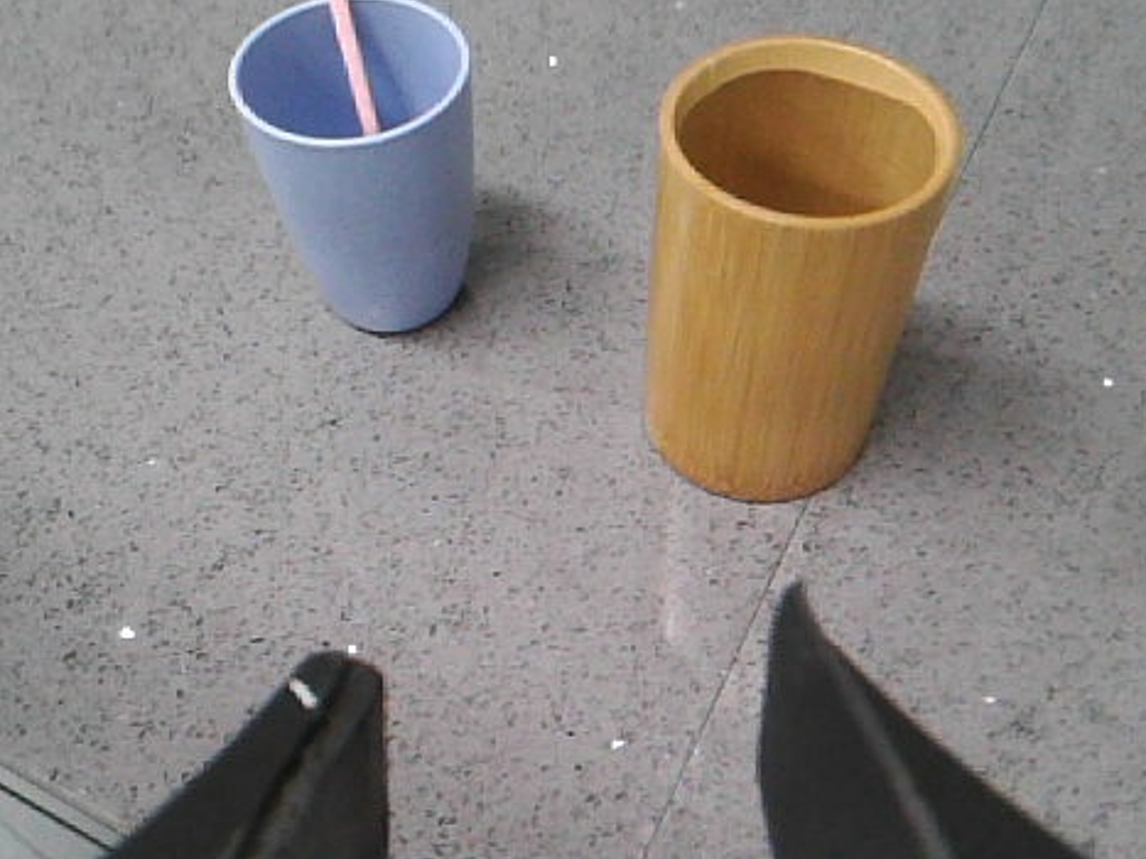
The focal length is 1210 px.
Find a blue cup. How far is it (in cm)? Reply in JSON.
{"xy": [379, 207], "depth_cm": 39.5}
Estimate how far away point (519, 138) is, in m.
0.533
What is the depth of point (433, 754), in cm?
36.2
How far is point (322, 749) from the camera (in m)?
0.093
